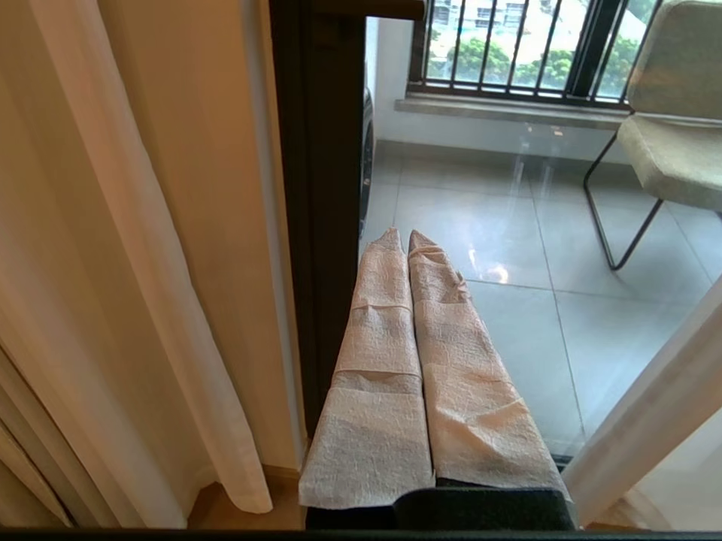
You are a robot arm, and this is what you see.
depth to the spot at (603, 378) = 1214 millimetres
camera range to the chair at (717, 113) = 1407 millimetres
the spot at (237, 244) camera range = 611 millimetres
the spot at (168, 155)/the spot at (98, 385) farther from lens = the spot at (98, 385)
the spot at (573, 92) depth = 1683 millimetres
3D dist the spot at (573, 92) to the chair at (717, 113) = 436 millimetres
